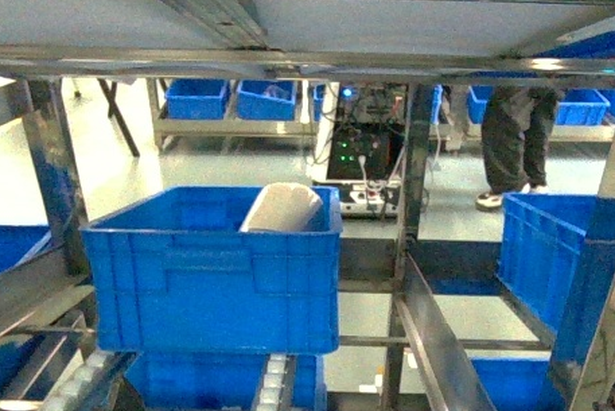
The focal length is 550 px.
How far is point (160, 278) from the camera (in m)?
0.656
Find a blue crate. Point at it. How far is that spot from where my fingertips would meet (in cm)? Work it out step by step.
Where the fingertips would meet: pixel (378, 410), depth ≈ 10.0 cm
Blue crate: pixel (186, 282), depth ≈ 65.8 cm
Ahead = object depth - fingertip depth = 65.8 - 10.0 = 55.8 cm
Right of the fingertips ≈ -18.3 cm
Down from the fingertips ≈ -2.9 cm
Distance = √(ahead² + right² + down²) = √(55.8² + (-18.3)² + (-2.9)²) = 58.8 cm
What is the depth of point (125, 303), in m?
0.669
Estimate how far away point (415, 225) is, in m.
1.065
